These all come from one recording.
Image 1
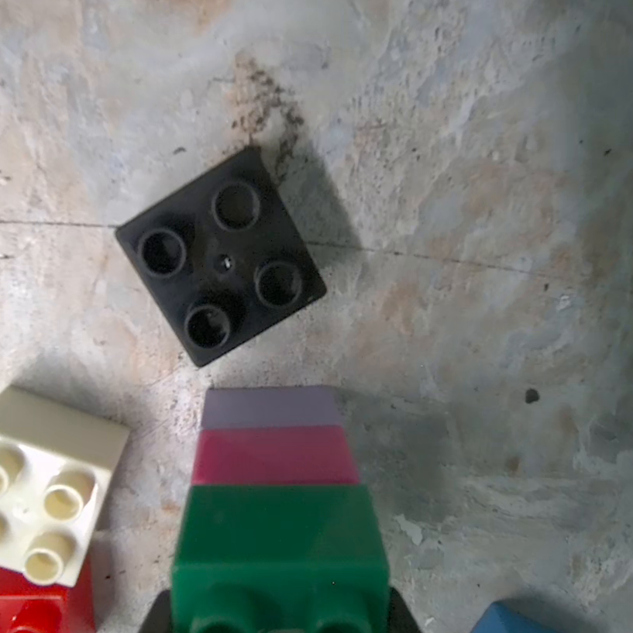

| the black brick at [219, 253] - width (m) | 0.03 |
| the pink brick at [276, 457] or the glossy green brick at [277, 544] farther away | pink brick |
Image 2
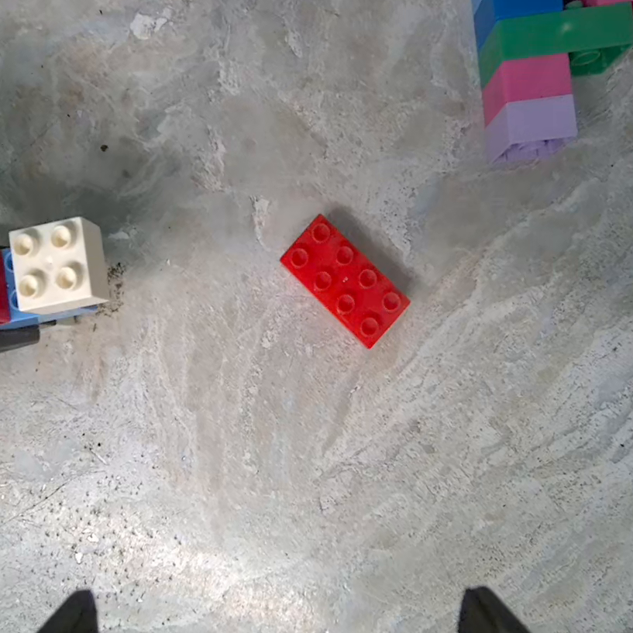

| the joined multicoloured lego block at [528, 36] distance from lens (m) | 0.25 |
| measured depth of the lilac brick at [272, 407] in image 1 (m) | 0.12 |
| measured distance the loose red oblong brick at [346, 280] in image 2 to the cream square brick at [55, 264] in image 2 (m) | 0.14 |
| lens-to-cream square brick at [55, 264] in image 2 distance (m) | 0.23 |
